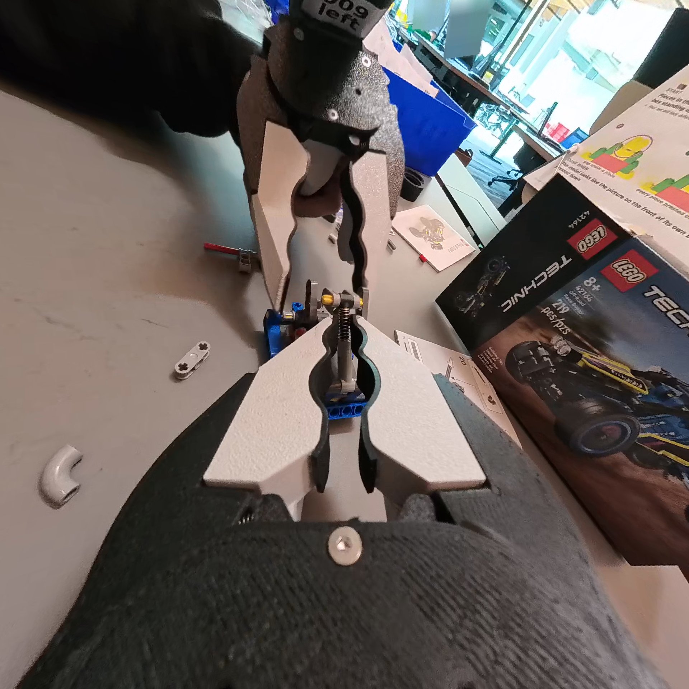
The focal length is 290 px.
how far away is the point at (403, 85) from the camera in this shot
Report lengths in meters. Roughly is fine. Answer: 0.42
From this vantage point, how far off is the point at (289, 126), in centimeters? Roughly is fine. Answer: 16
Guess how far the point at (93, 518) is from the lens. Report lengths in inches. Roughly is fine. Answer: 4
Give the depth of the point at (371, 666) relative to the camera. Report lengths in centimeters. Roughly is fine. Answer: 4
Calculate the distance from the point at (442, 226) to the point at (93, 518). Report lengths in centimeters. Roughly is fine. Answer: 47
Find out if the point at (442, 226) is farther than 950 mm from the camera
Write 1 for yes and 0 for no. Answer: 0
